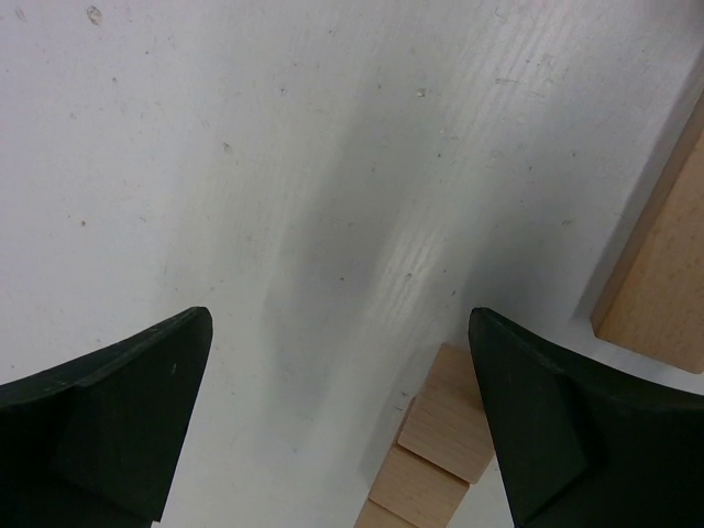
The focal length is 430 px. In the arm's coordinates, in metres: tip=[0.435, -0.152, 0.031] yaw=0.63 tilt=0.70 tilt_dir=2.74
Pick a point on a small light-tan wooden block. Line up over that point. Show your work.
Small light-tan wooden block: pixel (446, 422)
Going straight down, the gripper lands at: (368, 309)
Gap right in the image ≈ 0.040 m
Gap up in the image ≈ -0.023 m
Image right, in the arm's axes = (cos(yaw), sin(yaw)) = (cos(0.63), sin(0.63)) = (0.808, 0.589)
Image up, in the arm's axes = (-sin(yaw), cos(yaw)) = (-0.589, 0.808)
Move = gap right × image right + gap up × image up = 0.040 × (0.808, 0.589) + (-0.023) × (-0.589, 0.808) = (0.046, 0.005) m
Target = tip + move = (0.435, -0.152) + (0.046, 0.005) = (0.481, -0.147) m
Length of the move = √(0.046² + 0.005²) = 0.046 m
Lined up before the move (within 0.02 m)? 0.046 ≥ 0.02, so no
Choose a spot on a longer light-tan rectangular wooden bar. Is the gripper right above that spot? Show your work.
Longer light-tan rectangular wooden bar: pixel (660, 276)
Going straight down, the gripper lands at: (368, 309)
Gap right in the image ≈ 0.096 m
Gap up in the image ≈ 0.028 m
Image right, in the arm's axes = (cos(yaw), sin(yaw)) = (cos(0.63), sin(0.63)) = (0.808, 0.589)
Image up, in the arm's axes = (-sin(yaw), cos(yaw)) = (-0.589, 0.808)
Move = gap right × image right + gap up × image up = 0.096 × (0.808, 0.589) + 0.028 × (-0.589, 0.808) = (0.061, 0.079) m
Target = tip + move = (0.435, -0.152) + (0.061, 0.079) = (0.496, -0.073) m
Length of the move = √(0.061² + 0.079²) = 0.100 m
Lined up (within 0.02 m)? 0.100 ≥ 0.02, so no
